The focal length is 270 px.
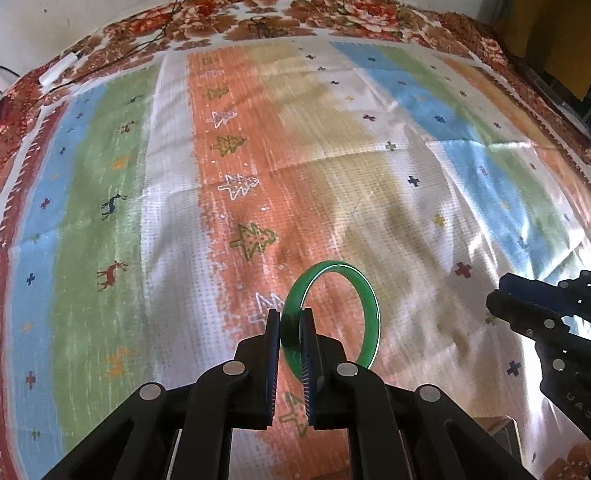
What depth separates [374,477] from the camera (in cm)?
3.8

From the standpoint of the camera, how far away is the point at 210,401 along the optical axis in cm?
6.0

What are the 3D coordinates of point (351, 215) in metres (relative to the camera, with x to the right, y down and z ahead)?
(0.055, -0.024, 0.258)

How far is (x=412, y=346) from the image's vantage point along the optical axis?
0.196 meters

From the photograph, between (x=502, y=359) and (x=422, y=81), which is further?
(x=422, y=81)

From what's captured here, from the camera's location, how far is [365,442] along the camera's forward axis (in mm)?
49

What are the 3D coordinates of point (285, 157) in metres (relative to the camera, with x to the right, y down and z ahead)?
(-0.011, -0.093, 0.293)

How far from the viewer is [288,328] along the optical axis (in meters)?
0.118

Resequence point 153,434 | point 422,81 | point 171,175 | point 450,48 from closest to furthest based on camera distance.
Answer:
point 153,434 < point 171,175 < point 422,81 < point 450,48

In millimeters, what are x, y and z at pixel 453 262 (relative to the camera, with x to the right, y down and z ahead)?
(159, 20, 237)

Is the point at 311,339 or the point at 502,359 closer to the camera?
the point at 311,339

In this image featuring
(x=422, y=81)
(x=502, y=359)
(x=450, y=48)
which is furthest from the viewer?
(x=450, y=48)

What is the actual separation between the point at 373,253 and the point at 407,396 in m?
0.181

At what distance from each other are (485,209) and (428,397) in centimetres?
30.7

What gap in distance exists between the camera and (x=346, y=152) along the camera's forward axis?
0.985 feet

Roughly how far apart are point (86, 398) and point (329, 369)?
0.221 metres

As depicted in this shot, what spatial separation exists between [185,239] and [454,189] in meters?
0.305

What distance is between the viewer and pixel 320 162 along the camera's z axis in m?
0.290

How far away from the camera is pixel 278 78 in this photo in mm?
388

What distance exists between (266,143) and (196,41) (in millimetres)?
458

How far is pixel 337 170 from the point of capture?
0.285 m

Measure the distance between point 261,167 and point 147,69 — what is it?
1.351 ft

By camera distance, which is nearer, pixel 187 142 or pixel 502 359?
pixel 502 359
